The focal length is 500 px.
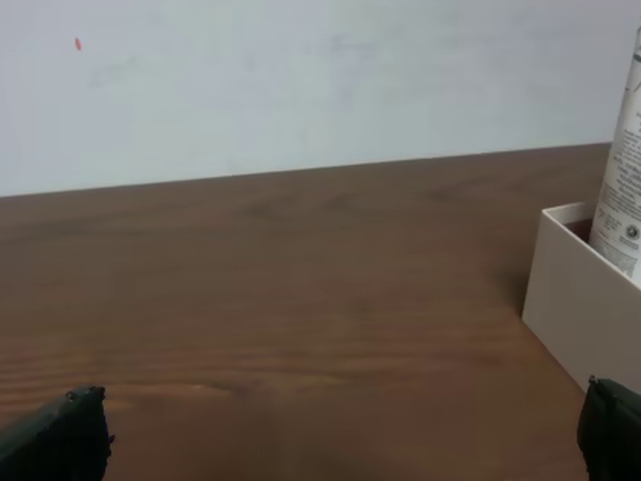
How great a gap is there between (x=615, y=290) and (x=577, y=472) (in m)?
0.098

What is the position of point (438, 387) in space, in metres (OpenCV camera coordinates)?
(0.075, 0.093, 0.313)

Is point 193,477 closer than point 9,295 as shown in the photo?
Yes

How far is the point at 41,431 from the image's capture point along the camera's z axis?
0.254ft

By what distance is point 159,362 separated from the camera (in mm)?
350

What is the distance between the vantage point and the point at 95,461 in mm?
92

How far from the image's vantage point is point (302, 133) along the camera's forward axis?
599 millimetres

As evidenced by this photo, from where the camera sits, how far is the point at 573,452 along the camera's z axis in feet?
0.877

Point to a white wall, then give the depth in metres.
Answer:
(223, 63), 0.549 metres

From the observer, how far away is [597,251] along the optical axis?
27.8cm

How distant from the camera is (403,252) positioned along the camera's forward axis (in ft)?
1.477

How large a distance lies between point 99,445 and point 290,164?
0.541 metres

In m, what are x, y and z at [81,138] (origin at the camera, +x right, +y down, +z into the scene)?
(-0.277, -0.119, 0.580)

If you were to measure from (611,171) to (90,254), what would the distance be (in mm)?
441

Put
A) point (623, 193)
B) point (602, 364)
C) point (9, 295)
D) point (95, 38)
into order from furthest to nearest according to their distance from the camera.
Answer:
point (95, 38) → point (9, 295) → point (602, 364) → point (623, 193)

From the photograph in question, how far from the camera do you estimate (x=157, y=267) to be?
454mm

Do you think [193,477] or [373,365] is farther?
[373,365]

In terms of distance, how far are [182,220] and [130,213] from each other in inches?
2.64

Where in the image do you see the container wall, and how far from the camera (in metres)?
(620, 338), 0.258 metres
